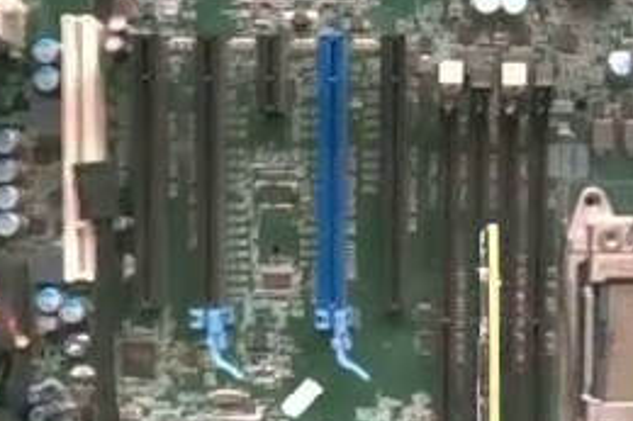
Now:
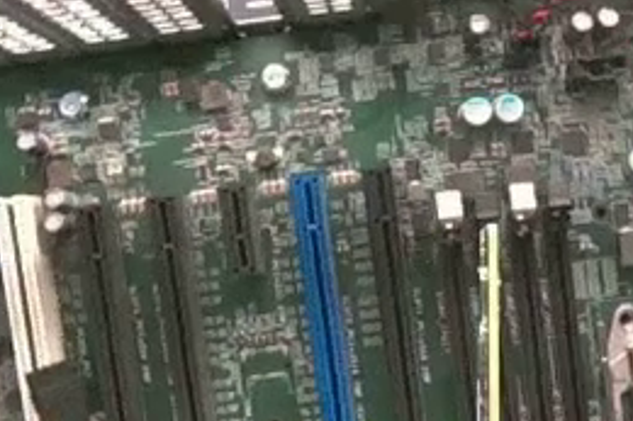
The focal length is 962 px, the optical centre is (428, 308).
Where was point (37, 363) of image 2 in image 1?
[83, 158]
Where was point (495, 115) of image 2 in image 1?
[501, 6]
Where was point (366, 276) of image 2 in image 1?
[372, 131]
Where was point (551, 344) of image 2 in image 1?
[523, 213]
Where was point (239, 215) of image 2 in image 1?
[271, 60]
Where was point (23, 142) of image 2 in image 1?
out of view
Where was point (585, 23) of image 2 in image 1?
out of view
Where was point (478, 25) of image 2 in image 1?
out of view
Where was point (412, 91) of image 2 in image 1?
out of view
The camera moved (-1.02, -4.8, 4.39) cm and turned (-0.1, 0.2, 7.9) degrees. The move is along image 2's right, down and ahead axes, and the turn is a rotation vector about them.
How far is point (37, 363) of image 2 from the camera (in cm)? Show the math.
In image 1: (83, 158)
Lens distortion: small
With the camera's turn undone = (83, 158) rotated by (0.1, -0.2, -7.9) degrees = (62, 205)
Disparity in y = 205 - 363 = -158 px
Pixels from centre = 205 - 308 = -103 px
Depth = (focal length * move down - pixels from centre * move ahead) / disparity = (962 * (-4.8) - (-103) * 4.39) / (-158) = (-4617.6 - (-452.17)) / (-158) = -4165.43 / (-158) = 26.4 cm
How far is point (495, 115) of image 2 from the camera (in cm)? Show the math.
In image 1: (501, 6)
Lens distortion: small
With the camera's turn undone = (501, 6) rotated by (0.1, -0.2, -7.9) degrees = (455, -3)
Disparity in y = -3 - 115 = -118 px
Pixels from centre = -3 - 308 = -311 px
Depth = (focal length * move down - pixels from centre * move ahead) / disparity = (962 * (-4.8) - (-311) * 4.39) / (-118) = (-4617.6 - (-1365.29)) / (-118) = -3252.31 / (-118) = 27.6 cm
